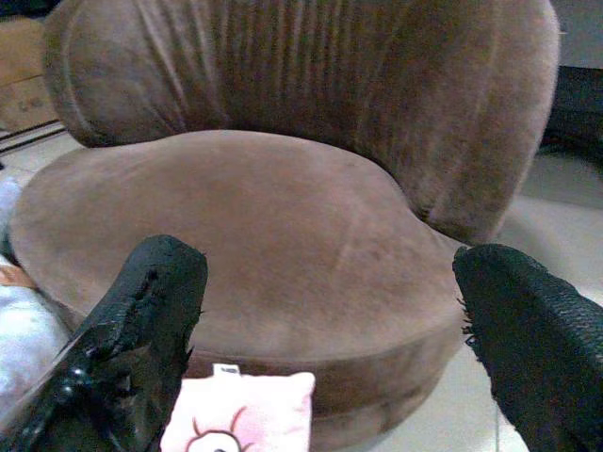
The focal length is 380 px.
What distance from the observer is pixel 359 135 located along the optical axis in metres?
0.721

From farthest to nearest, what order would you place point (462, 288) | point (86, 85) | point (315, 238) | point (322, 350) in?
point (86, 85) → point (315, 238) → point (322, 350) → point (462, 288)

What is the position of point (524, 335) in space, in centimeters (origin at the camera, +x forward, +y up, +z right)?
(7.5, -2.2, 4.4)

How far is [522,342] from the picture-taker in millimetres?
75

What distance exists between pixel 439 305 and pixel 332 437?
10.20 inches

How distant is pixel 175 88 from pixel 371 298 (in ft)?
1.975

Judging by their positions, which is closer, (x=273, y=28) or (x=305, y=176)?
(x=305, y=176)

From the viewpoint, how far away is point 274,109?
0.784 metres

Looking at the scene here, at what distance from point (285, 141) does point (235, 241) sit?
1.110ft

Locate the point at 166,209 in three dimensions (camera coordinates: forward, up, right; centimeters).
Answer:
(51.8, 1.7, -18.0)

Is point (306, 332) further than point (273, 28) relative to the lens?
No

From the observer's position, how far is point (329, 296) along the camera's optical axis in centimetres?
42.7

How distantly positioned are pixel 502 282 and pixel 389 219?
46.7 centimetres

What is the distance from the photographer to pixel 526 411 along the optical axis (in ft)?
0.244

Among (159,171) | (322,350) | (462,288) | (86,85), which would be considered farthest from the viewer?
(86,85)

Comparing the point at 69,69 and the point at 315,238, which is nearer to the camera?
the point at 315,238

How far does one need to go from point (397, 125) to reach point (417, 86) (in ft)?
0.235

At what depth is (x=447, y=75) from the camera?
1.631 ft

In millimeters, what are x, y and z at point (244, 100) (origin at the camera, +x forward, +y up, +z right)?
(799, 253, -116)

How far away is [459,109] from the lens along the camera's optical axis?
0.470 m

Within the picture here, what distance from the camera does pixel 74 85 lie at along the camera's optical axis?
2.289 ft

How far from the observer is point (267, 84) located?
76.8cm

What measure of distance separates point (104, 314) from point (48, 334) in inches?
18.50
